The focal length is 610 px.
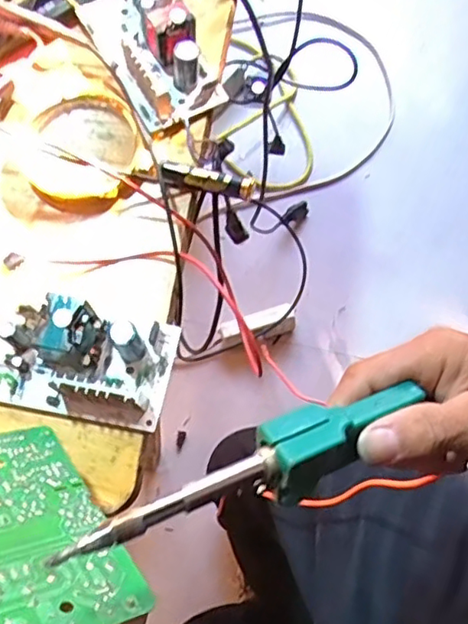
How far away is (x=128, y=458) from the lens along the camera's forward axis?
15.19 inches

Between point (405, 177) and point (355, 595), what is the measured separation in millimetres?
795

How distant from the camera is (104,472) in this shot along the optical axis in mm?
384

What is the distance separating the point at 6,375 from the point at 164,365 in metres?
0.101

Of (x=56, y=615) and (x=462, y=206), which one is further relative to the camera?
(x=462, y=206)

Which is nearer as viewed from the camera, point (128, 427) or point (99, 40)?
point (128, 427)

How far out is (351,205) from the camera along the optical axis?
1080 millimetres

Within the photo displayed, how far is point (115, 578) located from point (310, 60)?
1.022 m

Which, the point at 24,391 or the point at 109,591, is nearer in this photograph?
the point at 109,591

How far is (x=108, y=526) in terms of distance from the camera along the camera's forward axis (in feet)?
0.782

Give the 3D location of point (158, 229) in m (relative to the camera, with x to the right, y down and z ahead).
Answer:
(-0.053, -0.058, 0.440)

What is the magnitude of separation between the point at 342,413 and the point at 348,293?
82.2cm

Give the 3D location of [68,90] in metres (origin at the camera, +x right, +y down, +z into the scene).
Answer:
(-0.126, -0.168, 0.482)

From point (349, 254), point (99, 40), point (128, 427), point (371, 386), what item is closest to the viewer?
point (371, 386)

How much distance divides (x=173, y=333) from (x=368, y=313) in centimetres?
73.1

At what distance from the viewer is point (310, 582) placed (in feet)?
1.731

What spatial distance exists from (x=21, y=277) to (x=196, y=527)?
586 millimetres

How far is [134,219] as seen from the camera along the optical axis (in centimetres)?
44.4

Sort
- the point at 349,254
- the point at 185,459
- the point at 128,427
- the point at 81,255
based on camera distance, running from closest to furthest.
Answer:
the point at 128,427, the point at 81,255, the point at 185,459, the point at 349,254

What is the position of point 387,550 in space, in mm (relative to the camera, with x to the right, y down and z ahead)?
(133, 207, 509)

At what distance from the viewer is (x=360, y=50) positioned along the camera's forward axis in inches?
45.43

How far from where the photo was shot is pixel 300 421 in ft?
0.893

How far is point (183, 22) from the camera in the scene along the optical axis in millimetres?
451
